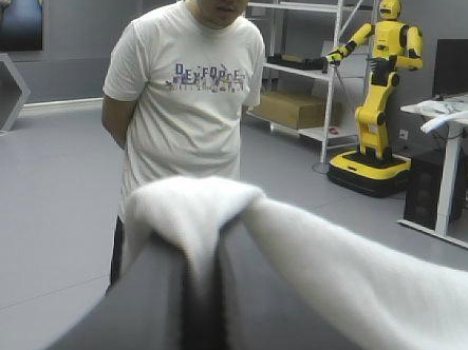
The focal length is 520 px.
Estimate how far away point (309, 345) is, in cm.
6.6
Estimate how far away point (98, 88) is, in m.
6.051
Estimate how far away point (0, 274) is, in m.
2.754
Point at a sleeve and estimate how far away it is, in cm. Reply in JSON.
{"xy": [126, 78], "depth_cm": 144.8}
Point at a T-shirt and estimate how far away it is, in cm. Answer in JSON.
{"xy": [192, 75], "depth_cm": 143.5}
